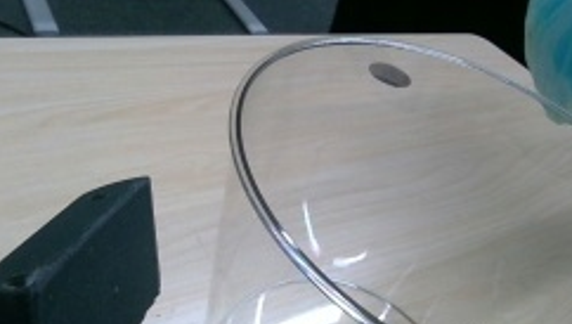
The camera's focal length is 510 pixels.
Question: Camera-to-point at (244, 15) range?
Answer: approximately 204.1 centimeters

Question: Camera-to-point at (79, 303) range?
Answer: approximately 6.9 centimeters

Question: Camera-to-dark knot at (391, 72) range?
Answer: approximately 20.9 centimeters

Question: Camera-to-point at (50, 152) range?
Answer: approximately 34.5 centimeters

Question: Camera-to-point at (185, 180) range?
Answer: approximately 35.6 centimeters

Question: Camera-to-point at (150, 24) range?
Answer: approximately 187.6 centimeters

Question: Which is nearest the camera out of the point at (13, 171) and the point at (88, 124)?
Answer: the point at (13, 171)

